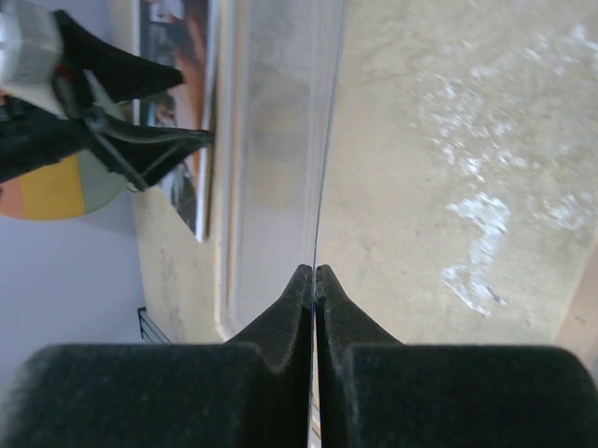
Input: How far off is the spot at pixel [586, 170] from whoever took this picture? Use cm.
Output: Approx. 15.2 cm.
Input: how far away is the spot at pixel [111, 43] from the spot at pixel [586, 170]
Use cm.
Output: Approx. 86.8 cm.
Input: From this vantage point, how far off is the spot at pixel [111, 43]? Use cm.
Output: Approx. 80.1 cm.
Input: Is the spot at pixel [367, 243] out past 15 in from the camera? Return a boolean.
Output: False
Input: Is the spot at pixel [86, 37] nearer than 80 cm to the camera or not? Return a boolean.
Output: True
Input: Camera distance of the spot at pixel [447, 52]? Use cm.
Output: Approx. 19.6 cm.
